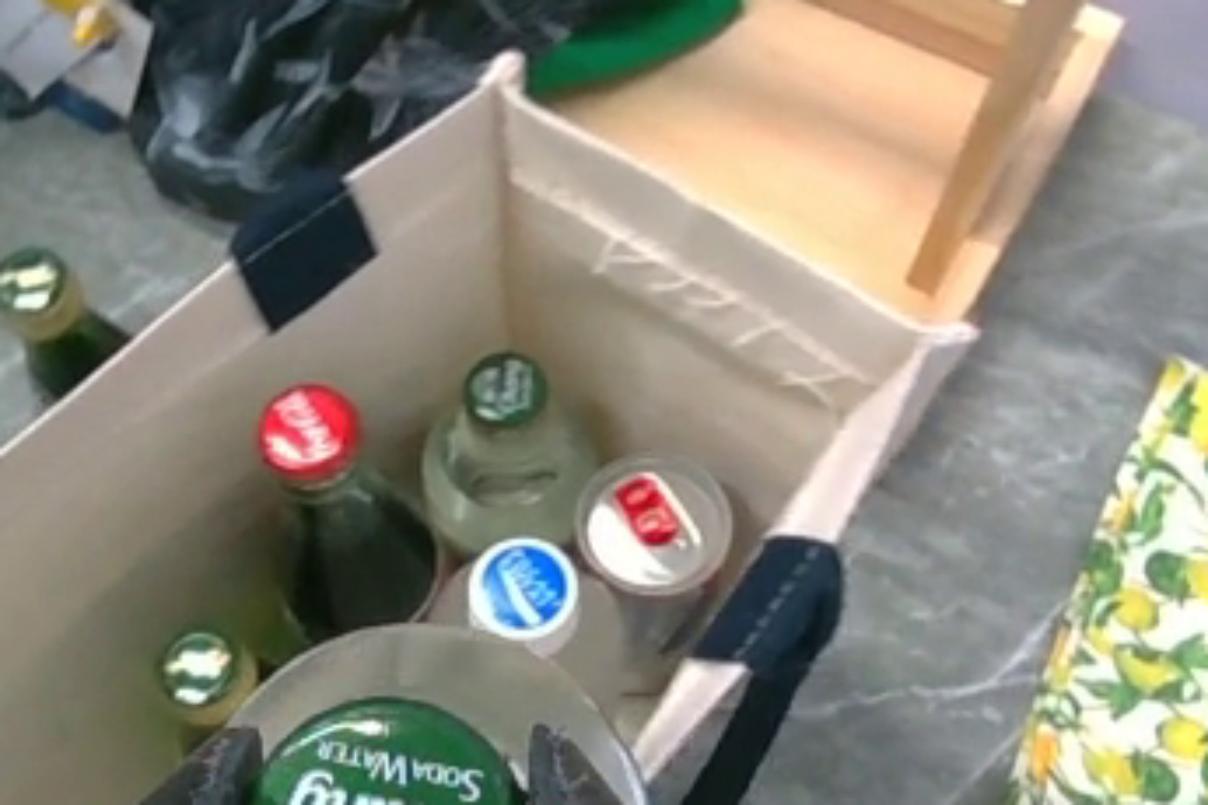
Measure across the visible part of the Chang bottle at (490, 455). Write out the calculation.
True size ~ 5.9 cm
Edges: (425, 455), (593, 455)
Size in the image = 593 - 425 = 168 px
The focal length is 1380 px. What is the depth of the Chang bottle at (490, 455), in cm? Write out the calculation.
Distance = focal length * true size / size in the image = 1380 * 5.9 / 168 = 48.5 cm
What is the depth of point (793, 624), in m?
0.324
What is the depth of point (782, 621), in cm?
32.3
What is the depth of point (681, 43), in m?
0.669
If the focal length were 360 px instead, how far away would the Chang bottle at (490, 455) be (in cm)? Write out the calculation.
Distance = focal length * true size / size in the image = 360 * 5.9 / 168 = 12.6 cm
